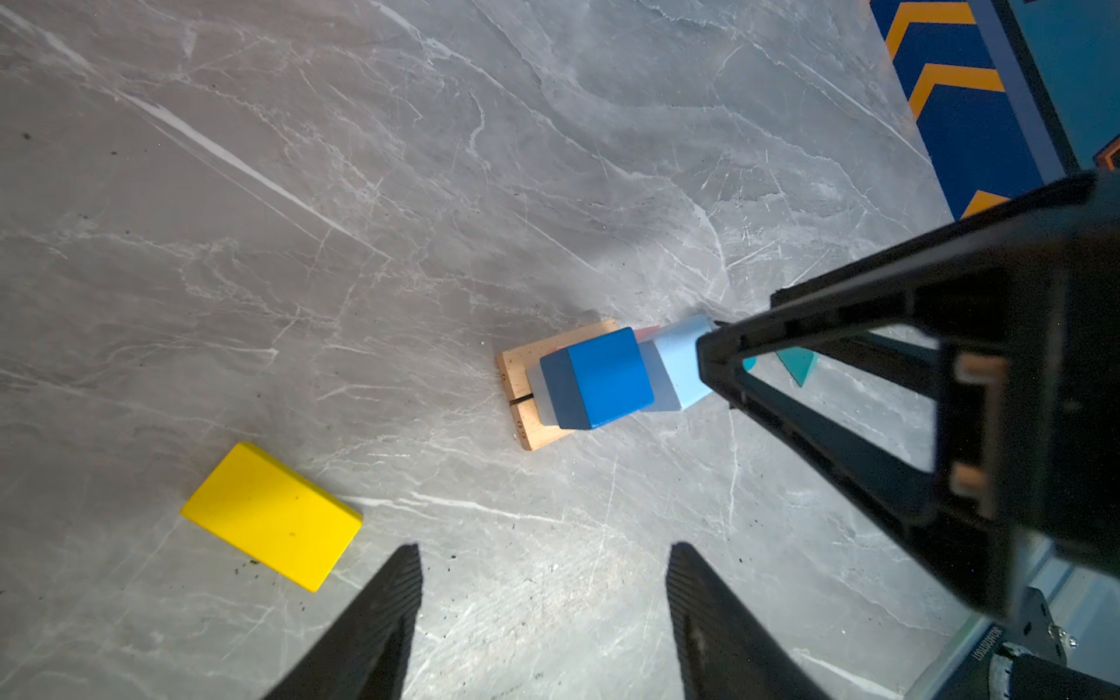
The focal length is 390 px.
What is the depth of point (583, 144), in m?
0.274
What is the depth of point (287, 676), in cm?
6.0
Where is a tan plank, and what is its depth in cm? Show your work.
Pixel: (534, 433)
Edge pixels: (529, 398), (549, 443)
Size in pixels = sqrt((549 - 529)**2 + (443 - 398)**2) = 49 px
Physical size ~ 2.5 cm
Depth = focal length * physical size / size in pixels = 390 * 2.5 / 49 = 19.9 cm
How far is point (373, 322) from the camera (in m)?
0.204
